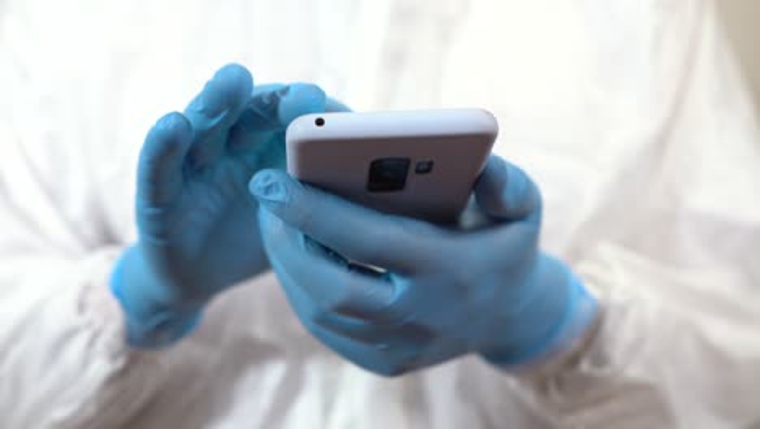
Q1. how wide the blue latex glove at (423, 275) is? Answer in a sentence.
A1. From the image, the width of the blue latex glove at (423, 275) is estimated at 3.6 inches.

